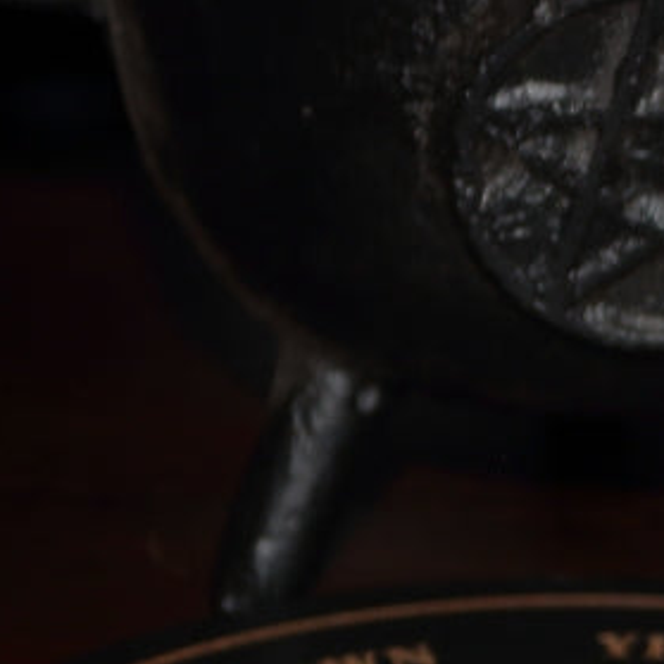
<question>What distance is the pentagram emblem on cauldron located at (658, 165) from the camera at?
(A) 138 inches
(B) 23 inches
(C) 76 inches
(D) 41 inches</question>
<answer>(B)</answer>
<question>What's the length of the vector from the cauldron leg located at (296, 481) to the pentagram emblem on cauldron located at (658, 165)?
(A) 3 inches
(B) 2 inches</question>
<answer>(A)</answer>
